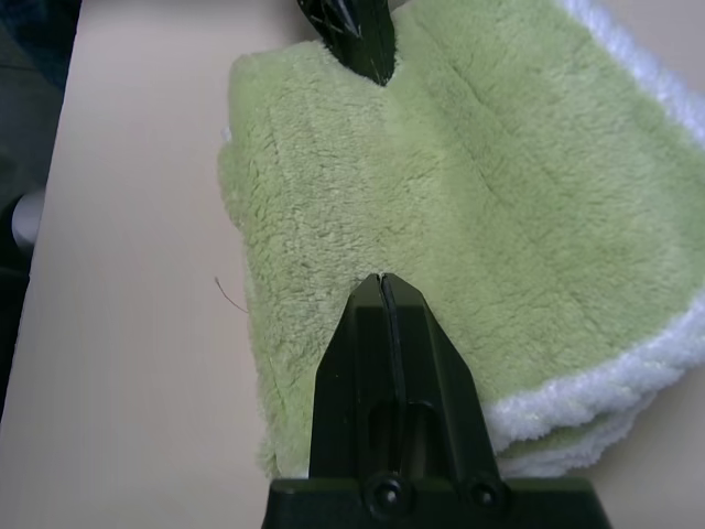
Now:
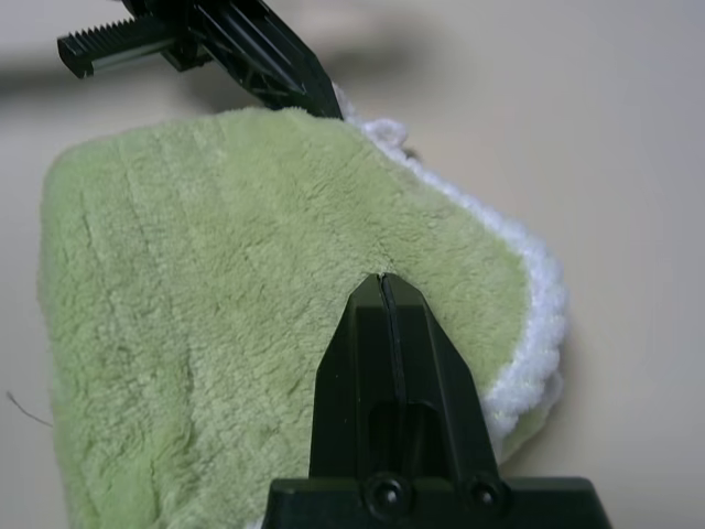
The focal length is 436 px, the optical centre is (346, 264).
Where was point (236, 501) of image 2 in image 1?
hidden
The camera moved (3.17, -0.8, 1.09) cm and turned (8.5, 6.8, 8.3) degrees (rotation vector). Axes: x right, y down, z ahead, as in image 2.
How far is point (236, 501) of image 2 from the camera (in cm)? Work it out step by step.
In image 1: hidden, so can't triangulate
Depth ≈ 13.3 cm
